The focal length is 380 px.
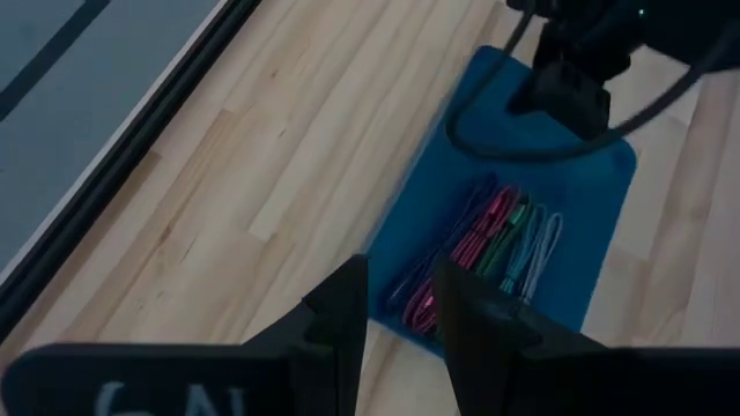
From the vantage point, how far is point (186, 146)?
1.285 ft

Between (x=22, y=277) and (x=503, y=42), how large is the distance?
562 millimetres

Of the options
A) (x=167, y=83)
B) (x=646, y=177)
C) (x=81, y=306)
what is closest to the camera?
(x=81, y=306)

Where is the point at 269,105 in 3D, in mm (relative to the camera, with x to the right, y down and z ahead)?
(-113, -117, 412)

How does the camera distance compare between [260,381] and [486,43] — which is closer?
[260,381]

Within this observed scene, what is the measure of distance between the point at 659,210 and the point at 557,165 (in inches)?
5.15

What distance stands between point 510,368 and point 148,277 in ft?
1.242

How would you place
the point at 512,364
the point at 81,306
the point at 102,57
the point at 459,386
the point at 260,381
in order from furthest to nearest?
1. the point at 102,57
2. the point at 81,306
3. the point at 459,386
4. the point at 512,364
5. the point at 260,381

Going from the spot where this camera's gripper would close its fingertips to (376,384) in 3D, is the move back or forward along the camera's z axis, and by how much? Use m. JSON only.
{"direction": "forward", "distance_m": 0.238}

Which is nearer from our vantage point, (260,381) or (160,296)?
(260,381)

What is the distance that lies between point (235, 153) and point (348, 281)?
348 millimetres

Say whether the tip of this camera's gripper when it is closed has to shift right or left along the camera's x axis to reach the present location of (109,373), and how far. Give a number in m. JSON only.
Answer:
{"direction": "left", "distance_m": 0.034}

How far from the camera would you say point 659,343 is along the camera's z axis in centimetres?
37.9

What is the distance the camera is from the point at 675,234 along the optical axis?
0.414 m

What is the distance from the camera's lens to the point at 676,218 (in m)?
0.419

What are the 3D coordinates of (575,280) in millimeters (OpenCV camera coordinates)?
(196, 67, 360)

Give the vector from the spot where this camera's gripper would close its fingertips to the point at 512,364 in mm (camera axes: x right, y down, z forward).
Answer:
(13, 6, -48)

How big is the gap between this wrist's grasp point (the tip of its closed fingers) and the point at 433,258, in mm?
276

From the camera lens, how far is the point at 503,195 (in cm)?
39.3

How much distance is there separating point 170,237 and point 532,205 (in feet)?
1.221

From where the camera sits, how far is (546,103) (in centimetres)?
25.8

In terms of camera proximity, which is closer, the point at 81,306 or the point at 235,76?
the point at 81,306

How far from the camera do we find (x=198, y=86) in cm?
41.1

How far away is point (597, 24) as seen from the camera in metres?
0.262

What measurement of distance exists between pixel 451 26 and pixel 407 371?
15.84 inches

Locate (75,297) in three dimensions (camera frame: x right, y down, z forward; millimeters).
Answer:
(-276, 80, 345)

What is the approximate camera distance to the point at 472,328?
3.01 inches
